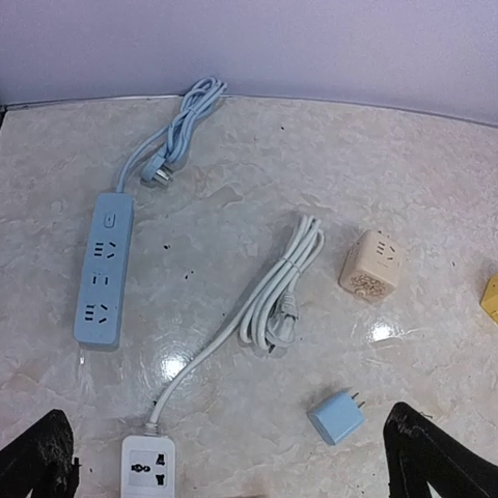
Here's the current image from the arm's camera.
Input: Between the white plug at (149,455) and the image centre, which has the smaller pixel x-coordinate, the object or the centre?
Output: the object
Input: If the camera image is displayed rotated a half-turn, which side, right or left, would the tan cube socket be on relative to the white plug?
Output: left
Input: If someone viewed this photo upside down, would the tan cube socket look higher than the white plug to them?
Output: no
